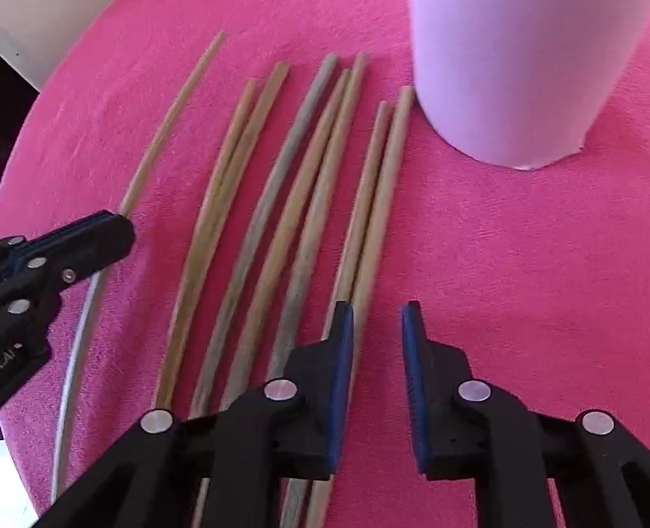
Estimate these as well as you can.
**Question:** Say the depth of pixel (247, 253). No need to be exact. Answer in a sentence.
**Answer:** The distance from the camera to pixel (247, 253) comes out to 153 millimeters.

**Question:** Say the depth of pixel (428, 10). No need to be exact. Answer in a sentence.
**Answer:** The distance from the camera to pixel (428, 10) comes out to 99 millimeters.

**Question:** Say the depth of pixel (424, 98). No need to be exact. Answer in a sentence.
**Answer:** The distance from the camera to pixel (424, 98) comes out to 144 millimeters.

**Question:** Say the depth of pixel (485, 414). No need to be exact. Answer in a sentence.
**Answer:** The distance from the camera to pixel (485, 414) comes out to 72 millimeters.

